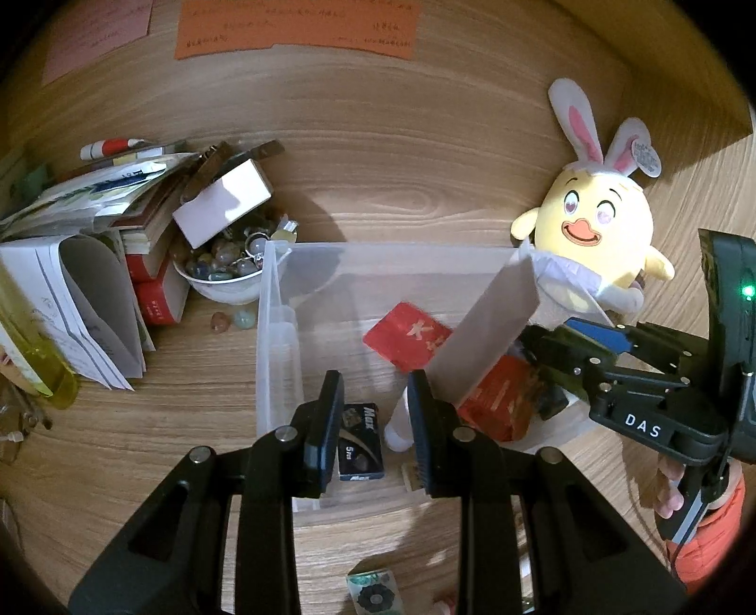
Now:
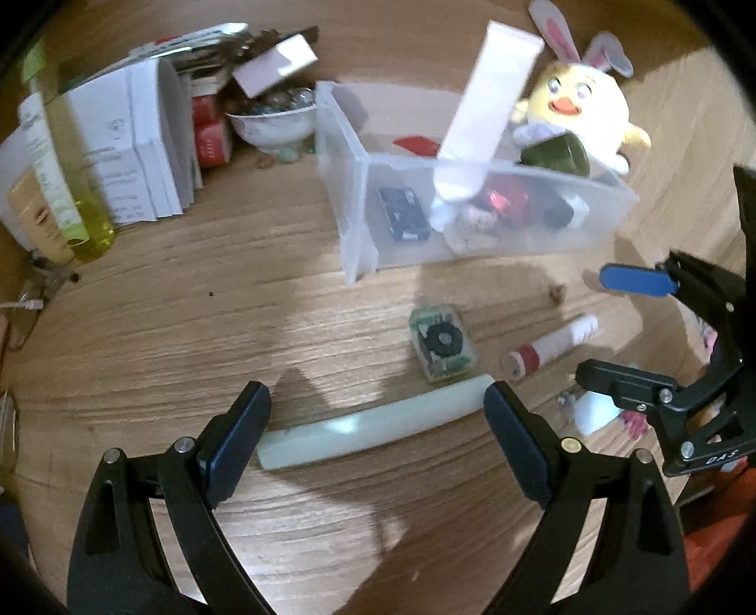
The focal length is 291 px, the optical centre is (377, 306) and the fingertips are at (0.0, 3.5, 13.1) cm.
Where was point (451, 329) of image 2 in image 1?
[383, 591]
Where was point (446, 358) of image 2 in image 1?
[374, 612]
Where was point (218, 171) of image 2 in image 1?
[171, 328]
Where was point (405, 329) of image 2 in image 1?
[344, 576]
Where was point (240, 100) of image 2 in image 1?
[187, 248]
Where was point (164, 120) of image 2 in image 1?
[88, 309]
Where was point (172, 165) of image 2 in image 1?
[108, 350]
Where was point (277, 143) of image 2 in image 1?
[231, 304]
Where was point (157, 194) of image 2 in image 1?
[103, 369]
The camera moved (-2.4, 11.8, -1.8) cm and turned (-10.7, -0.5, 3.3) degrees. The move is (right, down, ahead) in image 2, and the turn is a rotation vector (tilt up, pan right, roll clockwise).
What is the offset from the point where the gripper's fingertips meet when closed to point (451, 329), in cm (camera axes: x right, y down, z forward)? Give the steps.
In image 1: (383, 591)
Lens distortion: too large to triangulate
Depth by eye ≈ 14.1 cm
Right of the camera = (x − centre x) × depth / focal length = (451 − 377) × 14.1 / 291 = 3.6 cm
Down from the camera = (y − centre y) × depth / focal length = (329 − 306) × 14.1 / 291 = 1.1 cm
From the fingertips = (right, down, depth) − fingertips = (3.6, 1.1, 14.1) − (0.0, 3.5, 13.1) = (3.6, -2.4, 1.0) cm
Would closing now pinch that exact spot? no
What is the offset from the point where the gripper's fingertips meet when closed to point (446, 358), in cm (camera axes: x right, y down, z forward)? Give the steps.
In image 1: (374, 612)
Lens distortion: too large to triangulate
Depth by eye ≈ 13.2 cm
Right of the camera = (x − centre x) × depth / focal length = (446 − 377) × 13.2 / 291 = 3.1 cm
Down from the camera = (y − centre y) × depth / focal length = (358 − 306) × 13.2 / 291 = 2.4 cm
From the fingertips = (right, down, depth) − fingertips = (3.1, 2.4, 13.2) − (0.0, 3.5, 13.1) = (3.1, -1.1, 0.1) cm
Would closing now pinch that exact spot? maybe
